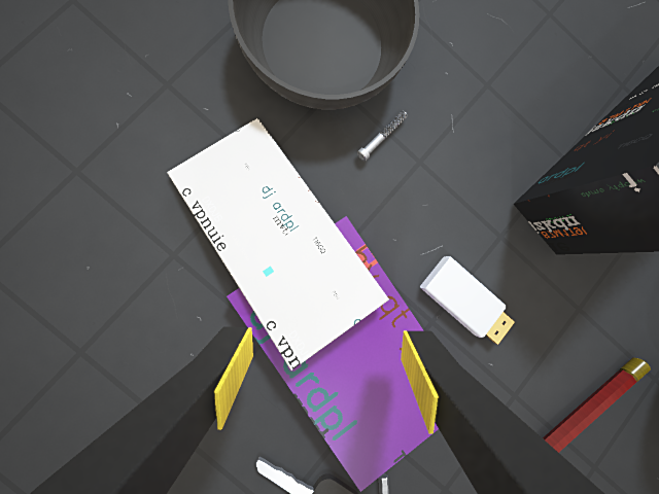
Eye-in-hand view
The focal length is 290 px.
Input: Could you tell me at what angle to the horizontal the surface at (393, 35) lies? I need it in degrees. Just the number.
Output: 55
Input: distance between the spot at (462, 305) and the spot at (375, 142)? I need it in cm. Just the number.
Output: 9.0
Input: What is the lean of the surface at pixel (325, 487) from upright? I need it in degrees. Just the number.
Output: 89
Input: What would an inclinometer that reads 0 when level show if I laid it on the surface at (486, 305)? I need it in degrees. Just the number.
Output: 0
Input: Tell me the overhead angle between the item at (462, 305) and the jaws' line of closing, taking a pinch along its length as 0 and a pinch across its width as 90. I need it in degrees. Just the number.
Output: 39
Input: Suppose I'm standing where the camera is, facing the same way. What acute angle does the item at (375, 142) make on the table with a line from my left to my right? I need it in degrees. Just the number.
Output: 46
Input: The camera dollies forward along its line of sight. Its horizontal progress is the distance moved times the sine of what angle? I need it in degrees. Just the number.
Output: 7
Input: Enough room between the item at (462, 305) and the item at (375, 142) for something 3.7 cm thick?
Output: Yes
